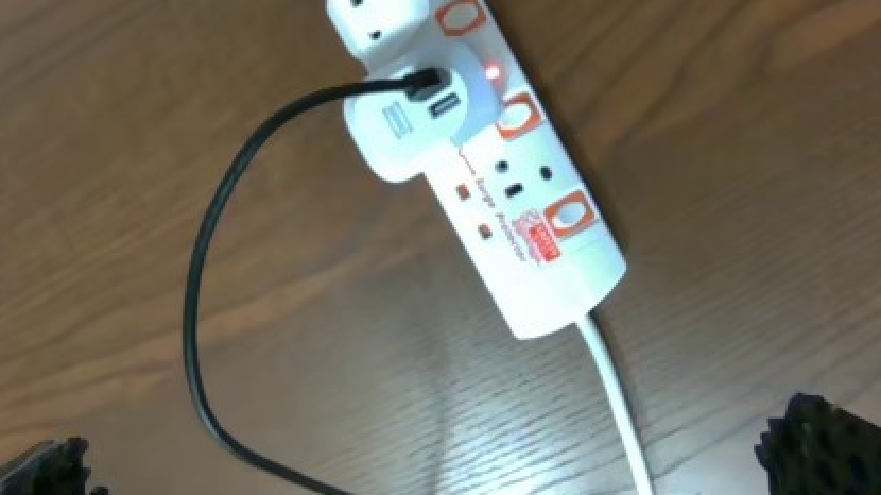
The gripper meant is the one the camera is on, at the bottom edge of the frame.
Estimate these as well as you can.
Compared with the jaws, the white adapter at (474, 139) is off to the right.
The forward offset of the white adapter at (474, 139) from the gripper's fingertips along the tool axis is 25.0 cm.
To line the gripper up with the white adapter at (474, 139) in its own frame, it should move 3.3 cm to the right and 3.0 cm down.
